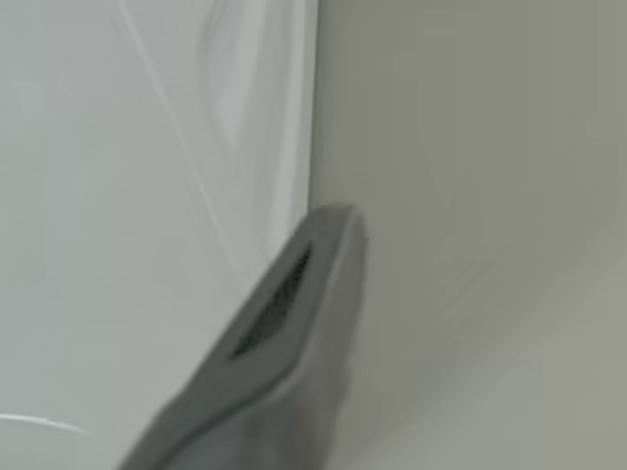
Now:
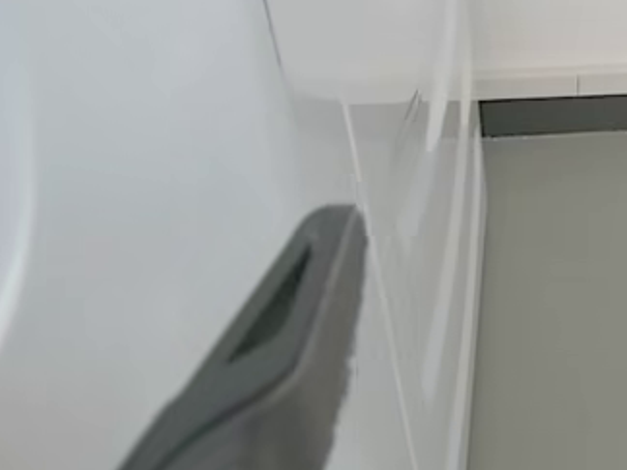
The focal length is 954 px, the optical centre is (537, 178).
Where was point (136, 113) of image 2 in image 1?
out of view
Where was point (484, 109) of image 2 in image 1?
out of view
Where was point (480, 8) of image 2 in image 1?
out of view
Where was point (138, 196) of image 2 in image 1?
out of view
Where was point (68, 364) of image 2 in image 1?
out of view
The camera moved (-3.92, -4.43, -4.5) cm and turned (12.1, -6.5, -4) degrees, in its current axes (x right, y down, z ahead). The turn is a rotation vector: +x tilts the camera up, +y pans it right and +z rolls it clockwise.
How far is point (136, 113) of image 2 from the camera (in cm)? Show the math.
Same point in image 1: out of view, so can't triangulate
Depth ≈ 25.9 cm
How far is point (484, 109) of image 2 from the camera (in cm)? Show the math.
Same point in image 1: out of view, so can't triangulate
Depth ≈ 99.0 cm
